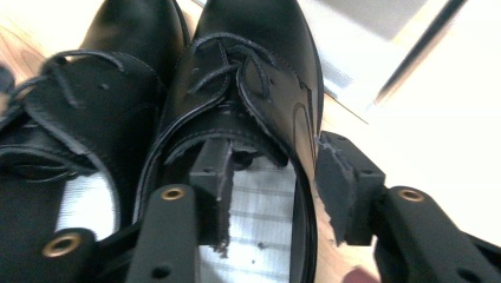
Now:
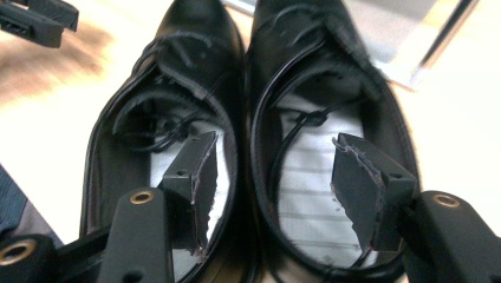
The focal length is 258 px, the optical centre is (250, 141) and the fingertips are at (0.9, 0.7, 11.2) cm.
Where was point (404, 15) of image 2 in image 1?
[373, 32]
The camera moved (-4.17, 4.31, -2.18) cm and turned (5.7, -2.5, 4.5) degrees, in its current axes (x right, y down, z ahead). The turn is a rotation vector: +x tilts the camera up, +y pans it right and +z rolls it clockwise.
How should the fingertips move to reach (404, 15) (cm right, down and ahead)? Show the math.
Same point in image 1: (373, 32)
Lens distortion: small
Without the rotation = (373, 32) rotated by (-5.7, 2.5, -4.5) degrees = (374, 50)
Shift in y = 50 - 15 = 35 px
Pixels from centre = 50 - 141 = -91 px
Depth = (focal length * move down - pixels from centre * move ahead) / shift = (258 * 4.31 - (-91) * (-2.18)) / 35 = (1111.98 - 198.38) / 35 = 913.6 / 35 = 26.1 cm
Right of the camera ≈ 15.8 cm
Down from the camera ≈ -12.9 cm
From the fingertips = (right, down, depth) - fingertips = (15.8, -12.9, 26.1) - (0.9, 0.7, 11.2) = (14.9, -13.6, 14.9) cm
Between the fingers? no
